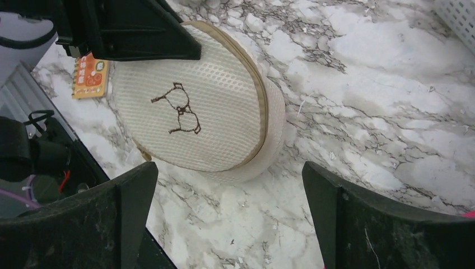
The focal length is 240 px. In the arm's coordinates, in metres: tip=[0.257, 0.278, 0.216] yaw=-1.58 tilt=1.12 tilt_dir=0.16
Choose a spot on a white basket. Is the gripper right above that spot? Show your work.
White basket: at (459, 21)
Where the gripper would land: (280, 178)
Gap right in the image ~ 0.215 m
Gap up in the image ~ 0.167 m
Image right, in the arm's axes = (cos(yaw), sin(yaw)) = (cos(-1.58), sin(-1.58)) = (-0.009, -1.000)
Image up, in the arm's axes = (-sin(yaw), cos(yaw)) = (1.000, -0.009)
Move = gap right * image right + gap up * image up = 0.215 * (-0.009, -1.000) + 0.167 * (1.000, -0.009) = (0.165, -0.217) m
Goal = tip + move = (0.257, 0.278) + (0.165, -0.217) = (0.422, 0.061) m
Distance to move = sqrt(0.165**2 + (-0.217)**2) = 0.273 m
Lined up (within 0.02 m)? 0.273 >= 0.02, so no
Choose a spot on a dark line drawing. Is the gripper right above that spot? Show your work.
Dark line drawing: at (184, 110)
Where the gripper would land: (280, 178)
Gap right in the image ~ -0.071 m
Gap up in the image ~ 0.062 m
Image right, in the arm's axes = (cos(yaw), sin(yaw)) = (cos(-1.58), sin(-1.58)) = (-0.009, -1.000)
Image up, in the arm's axes = (-sin(yaw), cos(yaw)) = (1.000, -0.009)
Move = gap right * image right + gap up * image up = -0.071 * (-0.009, -1.000) + 0.062 * (1.000, -0.009) = (0.063, 0.070) m
Goal = tip + move = (0.257, 0.278) + (0.063, 0.070) = (0.320, 0.348) m
Distance to move = sqrt(0.063**2 + 0.070**2) = 0.094 m
Lined up (within 0.02 m)? 0.094 >= 0.02, so no
